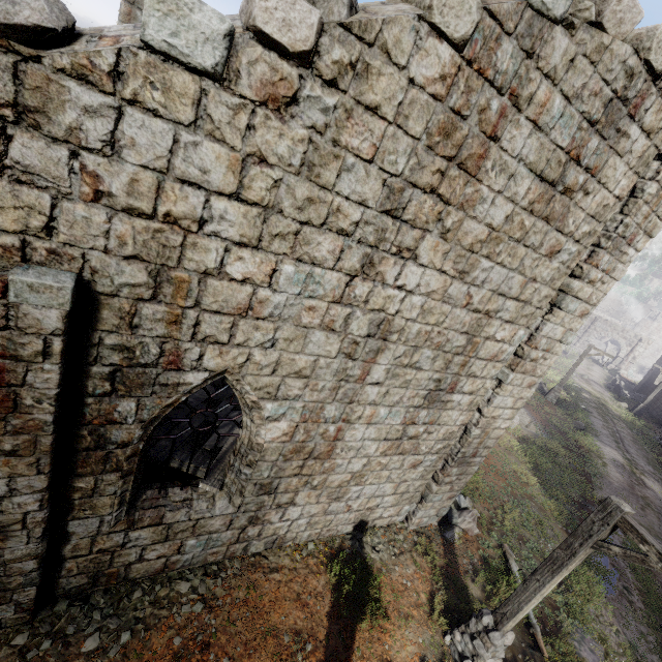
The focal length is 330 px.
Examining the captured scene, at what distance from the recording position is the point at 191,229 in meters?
3.66

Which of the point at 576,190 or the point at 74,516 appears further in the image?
the point at 576,190

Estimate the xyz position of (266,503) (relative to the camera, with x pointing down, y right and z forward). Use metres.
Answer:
(3.52, -1.32, 6.77)

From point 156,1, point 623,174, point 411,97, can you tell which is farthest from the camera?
point 623,174

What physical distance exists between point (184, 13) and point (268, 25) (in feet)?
2.34

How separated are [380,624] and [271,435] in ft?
16.2

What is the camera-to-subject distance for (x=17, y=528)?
168 inches

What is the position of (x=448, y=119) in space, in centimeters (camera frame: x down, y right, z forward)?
(-269, 149, 420)

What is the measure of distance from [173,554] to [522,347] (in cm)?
843

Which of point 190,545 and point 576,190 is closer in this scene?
point 576,190

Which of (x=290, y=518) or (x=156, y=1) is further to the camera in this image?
(x=290, y=518)

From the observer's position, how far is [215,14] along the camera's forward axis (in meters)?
2.83

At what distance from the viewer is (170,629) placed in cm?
580

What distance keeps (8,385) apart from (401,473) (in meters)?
7.68

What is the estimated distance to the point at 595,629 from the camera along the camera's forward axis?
868cm

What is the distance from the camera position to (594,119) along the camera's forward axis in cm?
509

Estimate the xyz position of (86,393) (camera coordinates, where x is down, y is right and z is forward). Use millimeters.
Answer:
(777, -3037, 4109)

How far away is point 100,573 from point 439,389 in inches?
283

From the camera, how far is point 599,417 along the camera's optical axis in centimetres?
2466

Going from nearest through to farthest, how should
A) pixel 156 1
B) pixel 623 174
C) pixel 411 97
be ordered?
1. pixel 156 1
2. pixel 411 97
3. pixel 623 174

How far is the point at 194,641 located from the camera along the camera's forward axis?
576 centimetres

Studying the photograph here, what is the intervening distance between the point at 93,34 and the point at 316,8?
6.64 feet

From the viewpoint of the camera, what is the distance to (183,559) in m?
6.54
